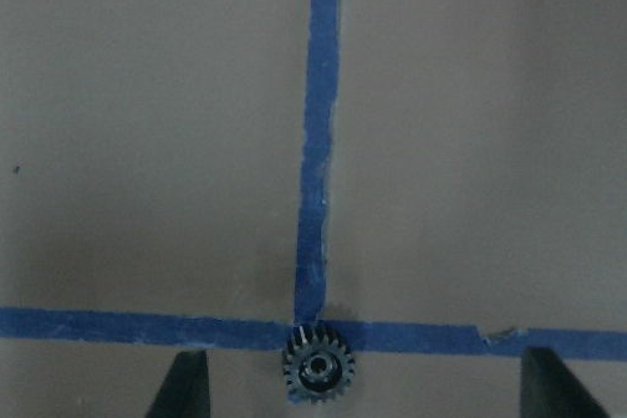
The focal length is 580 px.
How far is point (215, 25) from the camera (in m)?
0.18
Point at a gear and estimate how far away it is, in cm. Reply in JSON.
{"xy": [317, 357], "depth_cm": 18.3}
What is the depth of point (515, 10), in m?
0.18
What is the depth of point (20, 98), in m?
0.18
